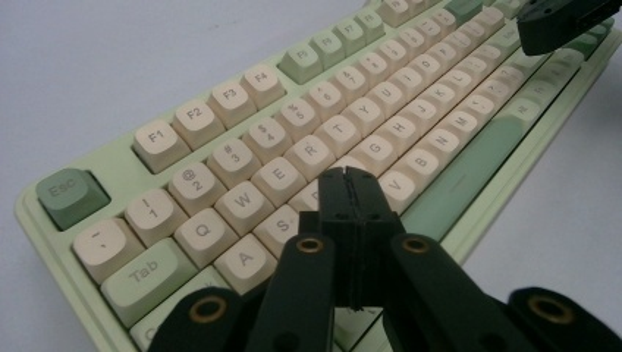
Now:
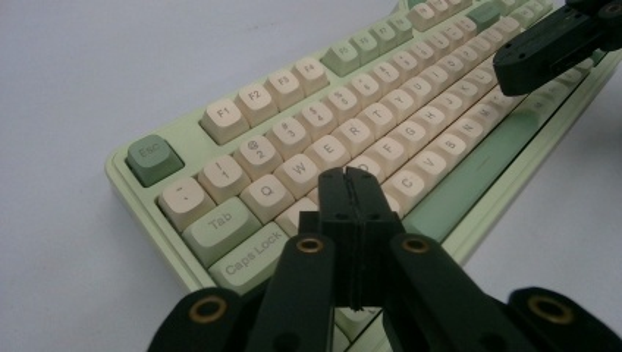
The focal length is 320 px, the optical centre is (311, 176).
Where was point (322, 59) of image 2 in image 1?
[278, 64]
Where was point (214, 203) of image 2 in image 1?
[143, 246]
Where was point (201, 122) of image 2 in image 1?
[134, 147]
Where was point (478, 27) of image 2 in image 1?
[458, 20]
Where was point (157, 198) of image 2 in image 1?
[72, 245]
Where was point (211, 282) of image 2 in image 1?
[132, 346]
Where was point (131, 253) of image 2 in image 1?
[56, 302]
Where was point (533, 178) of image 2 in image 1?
[517, 190]
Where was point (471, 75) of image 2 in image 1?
[448, 77]
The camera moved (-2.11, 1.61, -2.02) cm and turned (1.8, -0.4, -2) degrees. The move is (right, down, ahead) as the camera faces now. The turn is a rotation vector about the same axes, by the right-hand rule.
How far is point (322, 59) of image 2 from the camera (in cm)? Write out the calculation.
Same point in image 1: (278, 64)
Lens distortion: small
Without the rotation = (278, 64) rotated by (-1.8, 0.4, 2) degrees = (284, 74)
Shift in x = 284 - 322 = -38 px
Pixels from centre = 284 - 311 = -27 px
Depth = (focal length · move right - pixels from centre · move ahead) / shift = (320 · (-2.11) - (-27) · (-2.02)) / (-38) = (-675.2 - 54.54) / (-38) = -729.74 / (-38) = 19.2 cm
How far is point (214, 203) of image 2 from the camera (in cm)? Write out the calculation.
Same point in image 1: (143, 246)
Lens distortion: small
Without the rotation = (143, 246) rotated by (-1.8, 0.4, 2) degrees = (142, 250)
Shift in x = 142 - 214 = -72 px
Pixels from centre = 142 - 311 = -169 px
Depth = (focal length · move right - pixels from centre · move ahead) / shift = (320 · (-2.11) - (-169) · (-2.02)) / (-72) = (-675.2 - 341.38) / (-72) = -1016.58 / (-72) = 14.1 cm
